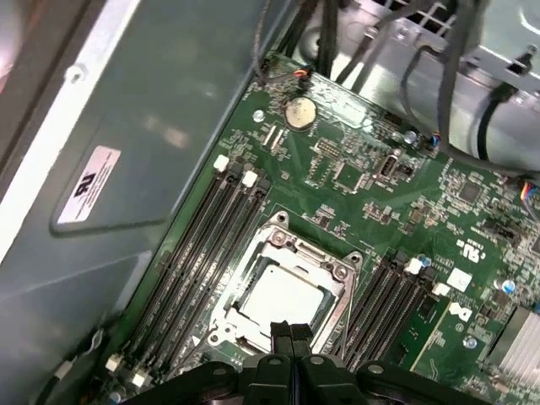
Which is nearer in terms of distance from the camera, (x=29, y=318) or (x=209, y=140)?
(x=29, y=318)

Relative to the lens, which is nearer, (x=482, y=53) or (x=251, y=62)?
(x=482, y=53)

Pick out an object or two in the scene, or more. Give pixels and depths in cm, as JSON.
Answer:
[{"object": "cpu", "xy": [283, 300], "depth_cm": 21.6}, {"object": "cover", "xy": [339, 278], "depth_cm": 21.5}]

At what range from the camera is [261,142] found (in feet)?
0.736

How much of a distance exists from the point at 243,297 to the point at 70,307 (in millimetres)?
101

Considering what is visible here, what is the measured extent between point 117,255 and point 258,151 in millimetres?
108

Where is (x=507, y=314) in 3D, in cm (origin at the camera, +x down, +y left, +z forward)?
(7.0, -15.6, 21.7)

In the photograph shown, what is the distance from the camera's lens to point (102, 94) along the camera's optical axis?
10.0 cm

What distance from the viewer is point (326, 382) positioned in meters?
0.093

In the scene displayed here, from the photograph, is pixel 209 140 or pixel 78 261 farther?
pixel 209 140

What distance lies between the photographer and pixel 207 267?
0.733 ft

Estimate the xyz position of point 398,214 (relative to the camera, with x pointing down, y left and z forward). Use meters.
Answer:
(0.005, -0.085, 0.220)

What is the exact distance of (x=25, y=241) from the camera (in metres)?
0.102

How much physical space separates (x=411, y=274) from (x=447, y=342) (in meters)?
0.057

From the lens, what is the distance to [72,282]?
0.148 meters

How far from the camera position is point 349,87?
23.6cm

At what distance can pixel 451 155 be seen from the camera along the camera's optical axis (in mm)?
207

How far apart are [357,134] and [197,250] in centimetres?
13.2
